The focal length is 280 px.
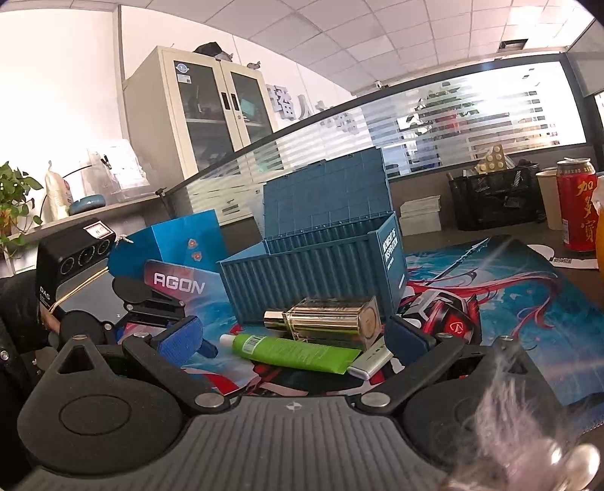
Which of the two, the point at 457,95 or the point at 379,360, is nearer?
the point at 379,360

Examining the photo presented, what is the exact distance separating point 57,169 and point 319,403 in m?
1.458

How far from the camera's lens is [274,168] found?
32.79 inches

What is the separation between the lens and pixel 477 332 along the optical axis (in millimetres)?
195

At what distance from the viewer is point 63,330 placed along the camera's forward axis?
0.174 m

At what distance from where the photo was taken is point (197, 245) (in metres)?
0.752

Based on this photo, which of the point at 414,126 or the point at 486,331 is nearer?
the point at 486,331

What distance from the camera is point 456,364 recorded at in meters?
0.074

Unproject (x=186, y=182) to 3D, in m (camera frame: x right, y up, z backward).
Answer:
(-0.424, 0.280, -1.069)

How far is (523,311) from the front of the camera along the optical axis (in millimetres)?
186

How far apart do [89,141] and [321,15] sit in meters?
2.553

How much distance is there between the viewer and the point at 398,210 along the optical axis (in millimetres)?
649

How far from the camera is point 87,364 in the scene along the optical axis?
0.072m

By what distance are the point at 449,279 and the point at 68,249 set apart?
40.8cm

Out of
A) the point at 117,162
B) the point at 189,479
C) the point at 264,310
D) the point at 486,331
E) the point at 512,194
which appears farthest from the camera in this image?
the point at 117,162

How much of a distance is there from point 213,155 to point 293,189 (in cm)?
100.1

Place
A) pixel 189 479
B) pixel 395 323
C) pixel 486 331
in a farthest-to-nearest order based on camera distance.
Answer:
pixel 486 331, pixel 395 323, pixel 189 479

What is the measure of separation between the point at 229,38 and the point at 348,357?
294.8 centimetres

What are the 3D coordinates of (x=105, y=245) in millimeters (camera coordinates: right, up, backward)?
(-183, 6, -236)

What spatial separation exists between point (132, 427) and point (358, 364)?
19.3cm

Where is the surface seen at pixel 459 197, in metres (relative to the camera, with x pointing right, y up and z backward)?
(0.352, 0.111, -0.505)

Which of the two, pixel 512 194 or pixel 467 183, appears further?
pixel 467 183

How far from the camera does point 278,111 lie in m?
2.581
